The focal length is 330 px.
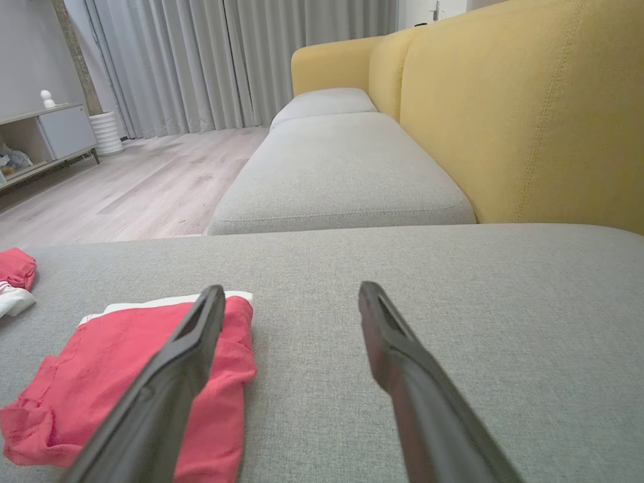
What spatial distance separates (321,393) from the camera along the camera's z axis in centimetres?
25.9

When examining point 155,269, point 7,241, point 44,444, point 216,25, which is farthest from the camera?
point 216,25

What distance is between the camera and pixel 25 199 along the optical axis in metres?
2.109

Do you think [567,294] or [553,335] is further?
[567,294]

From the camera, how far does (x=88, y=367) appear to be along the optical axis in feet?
0.747

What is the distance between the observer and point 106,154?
3118mm

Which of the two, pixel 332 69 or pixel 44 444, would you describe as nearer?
pixel 44 444

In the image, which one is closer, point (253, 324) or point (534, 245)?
point (253, 324)

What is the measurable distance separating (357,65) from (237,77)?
4.873 feet

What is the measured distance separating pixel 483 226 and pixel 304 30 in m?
3.543

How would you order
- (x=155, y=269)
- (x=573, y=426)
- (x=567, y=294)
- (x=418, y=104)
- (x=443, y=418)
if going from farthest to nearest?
(x=418, y=104) > (x=155, y=269) > (x=567, y=294) > (x=573, y=426) > (x=443, y=418)

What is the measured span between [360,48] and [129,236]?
2202 mm

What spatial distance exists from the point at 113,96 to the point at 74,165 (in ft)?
3.866

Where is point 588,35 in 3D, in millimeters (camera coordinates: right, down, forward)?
(374, -289, 508)

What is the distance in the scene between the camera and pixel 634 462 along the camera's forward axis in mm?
210

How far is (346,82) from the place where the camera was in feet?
9.127

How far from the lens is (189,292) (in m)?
0.377

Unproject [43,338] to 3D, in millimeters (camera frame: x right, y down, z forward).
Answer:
(-306, 106, 323)

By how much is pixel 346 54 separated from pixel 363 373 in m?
2.882

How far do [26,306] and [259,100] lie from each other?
12.071ft

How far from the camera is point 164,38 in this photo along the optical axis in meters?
3.374

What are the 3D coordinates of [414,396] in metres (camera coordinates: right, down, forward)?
(0.020, 0.034, 0.071)

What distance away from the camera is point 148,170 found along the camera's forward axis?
247.6cm
